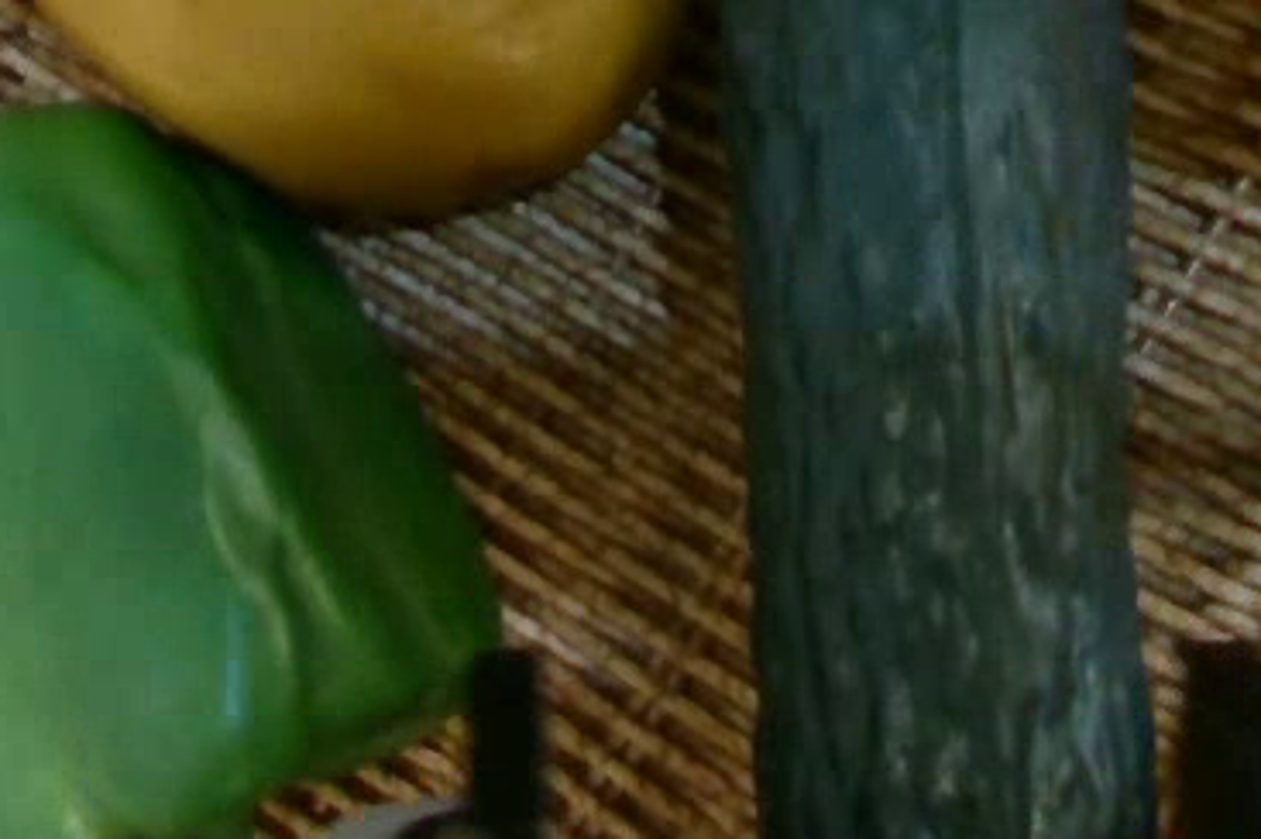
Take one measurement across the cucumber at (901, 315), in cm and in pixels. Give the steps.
Real size ≈ 3.5 cm
Edges: (745, 323), (1126, 304)
Apparent size = sqrt((1126 - 745)^2 + (323 - 304)^2) = 381 px
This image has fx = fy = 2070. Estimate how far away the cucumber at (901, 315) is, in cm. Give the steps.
Depth = focal length * real size / apparent size = 2070 * 3.5 / 381 = 19.0 cm
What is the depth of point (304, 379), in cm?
21.5
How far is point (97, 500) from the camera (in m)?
0.198
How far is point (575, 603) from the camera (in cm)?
25.2
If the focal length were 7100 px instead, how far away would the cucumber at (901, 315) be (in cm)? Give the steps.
Depth = focal length * real size / apparent size = 7100 * 3.5 / 381 = 65.2 cm
